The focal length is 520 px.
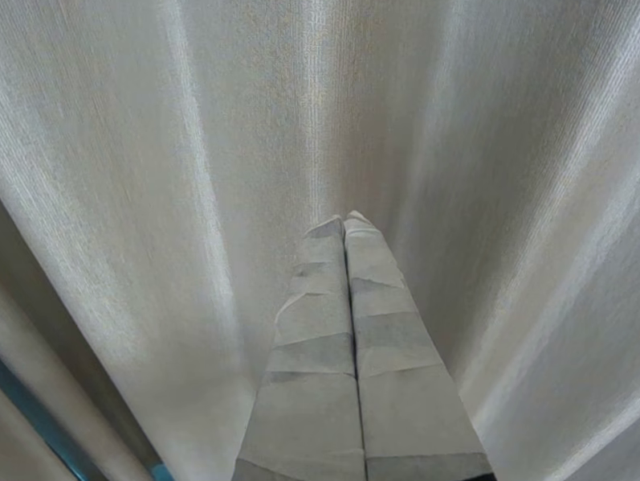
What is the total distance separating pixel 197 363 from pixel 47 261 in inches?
11.23

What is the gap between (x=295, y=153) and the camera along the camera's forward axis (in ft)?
1.760

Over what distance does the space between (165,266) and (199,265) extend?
0.042 meters

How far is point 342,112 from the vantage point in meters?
0.512

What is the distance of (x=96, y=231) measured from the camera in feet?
1.861

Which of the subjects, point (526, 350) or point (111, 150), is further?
point (526, 350)

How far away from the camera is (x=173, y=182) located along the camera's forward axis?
546 mm

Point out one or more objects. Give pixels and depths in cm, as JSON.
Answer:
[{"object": "curtains", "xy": [64, 166], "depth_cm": 50.3}]

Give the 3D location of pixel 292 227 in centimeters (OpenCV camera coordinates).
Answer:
(-3.3, -1.5, 60.4)

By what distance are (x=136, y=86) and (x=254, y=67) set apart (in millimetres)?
108

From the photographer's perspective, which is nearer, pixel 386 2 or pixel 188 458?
pixel 386 2

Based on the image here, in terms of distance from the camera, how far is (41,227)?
0.545 metres

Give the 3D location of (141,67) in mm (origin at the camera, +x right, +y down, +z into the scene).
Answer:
(-157, -152, 452)

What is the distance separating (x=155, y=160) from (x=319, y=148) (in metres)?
0.168

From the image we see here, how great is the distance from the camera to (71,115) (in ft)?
1.539

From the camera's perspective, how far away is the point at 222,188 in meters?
0.557

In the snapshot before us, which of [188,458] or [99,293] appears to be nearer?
[99,293]

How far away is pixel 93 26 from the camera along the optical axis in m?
0.419
